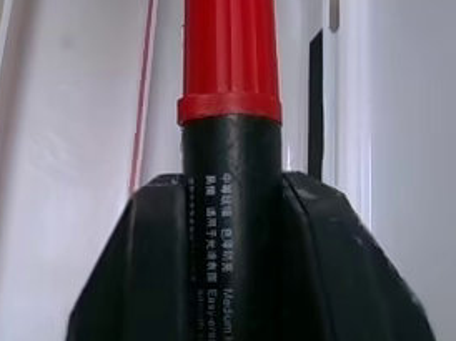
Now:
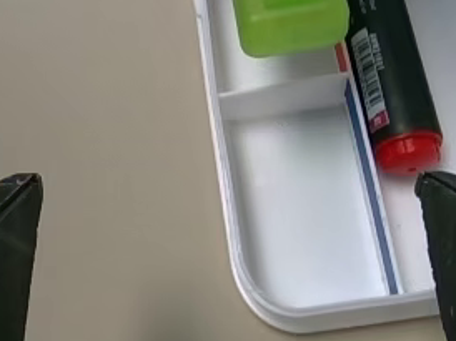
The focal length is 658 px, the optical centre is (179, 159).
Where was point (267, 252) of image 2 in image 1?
out of view
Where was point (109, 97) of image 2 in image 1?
out of view
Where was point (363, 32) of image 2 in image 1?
out of view
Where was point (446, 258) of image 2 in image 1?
on the gripper
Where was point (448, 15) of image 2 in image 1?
out of view
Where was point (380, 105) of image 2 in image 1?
out of view
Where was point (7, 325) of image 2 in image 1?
on the gripper
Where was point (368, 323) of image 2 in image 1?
out of view
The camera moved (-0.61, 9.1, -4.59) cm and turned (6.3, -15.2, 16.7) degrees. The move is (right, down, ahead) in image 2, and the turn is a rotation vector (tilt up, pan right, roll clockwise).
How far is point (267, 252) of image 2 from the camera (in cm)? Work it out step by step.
In image 1: out of view, so can't triangulate
Depth ≈ 17.0 cm
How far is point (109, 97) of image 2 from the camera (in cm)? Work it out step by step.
In image 1: out of view, so can't triangulate
Depth ≈ 20.0 cm
